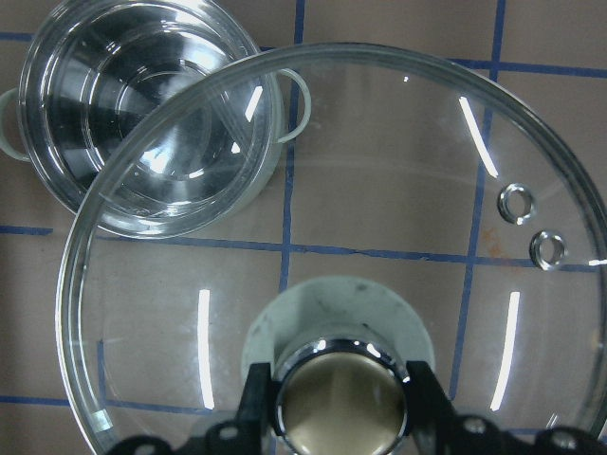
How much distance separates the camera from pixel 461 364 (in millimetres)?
583

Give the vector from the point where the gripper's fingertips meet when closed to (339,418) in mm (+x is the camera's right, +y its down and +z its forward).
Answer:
(-2, -1, -29)

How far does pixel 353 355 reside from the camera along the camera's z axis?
0.133 meters

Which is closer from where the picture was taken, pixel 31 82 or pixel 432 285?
pixel 31 82

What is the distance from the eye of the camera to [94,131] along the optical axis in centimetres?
48.4

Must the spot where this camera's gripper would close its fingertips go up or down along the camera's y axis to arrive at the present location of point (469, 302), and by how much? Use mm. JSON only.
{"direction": "down", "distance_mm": 40}

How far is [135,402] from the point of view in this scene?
1.547 feet

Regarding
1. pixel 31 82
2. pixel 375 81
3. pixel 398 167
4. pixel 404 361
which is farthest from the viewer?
pixel 398 167

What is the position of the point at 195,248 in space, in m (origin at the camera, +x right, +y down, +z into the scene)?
(-0.137, 0.027, 0.553)

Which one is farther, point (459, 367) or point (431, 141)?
point (459, 367)

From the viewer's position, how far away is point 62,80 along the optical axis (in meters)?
0.432

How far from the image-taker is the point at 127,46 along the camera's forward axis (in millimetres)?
465

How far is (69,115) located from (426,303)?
469 mm

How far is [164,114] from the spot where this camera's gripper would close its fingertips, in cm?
12.6

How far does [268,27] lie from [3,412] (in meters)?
0.630

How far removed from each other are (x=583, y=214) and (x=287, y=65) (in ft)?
0.447

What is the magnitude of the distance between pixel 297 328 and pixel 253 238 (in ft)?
1.373

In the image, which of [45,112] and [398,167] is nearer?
[45,112]

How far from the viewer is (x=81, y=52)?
43.4 cm

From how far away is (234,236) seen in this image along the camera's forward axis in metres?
0.564

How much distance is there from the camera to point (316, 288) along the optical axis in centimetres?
15.5

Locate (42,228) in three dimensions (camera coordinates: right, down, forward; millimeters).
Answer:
(-340, 2, 568)

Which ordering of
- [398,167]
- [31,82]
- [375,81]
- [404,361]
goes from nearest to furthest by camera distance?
[404,361] < [31,82] < [375,81] < [398,167]

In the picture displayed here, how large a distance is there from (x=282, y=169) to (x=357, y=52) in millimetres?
376

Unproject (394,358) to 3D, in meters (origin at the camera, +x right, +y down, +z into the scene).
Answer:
(0.027, 0.041, 0.136)

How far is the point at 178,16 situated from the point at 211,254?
10.94 inches

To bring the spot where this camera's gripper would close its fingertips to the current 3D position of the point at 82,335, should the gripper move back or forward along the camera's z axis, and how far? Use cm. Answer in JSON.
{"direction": "forward", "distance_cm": 3.5}
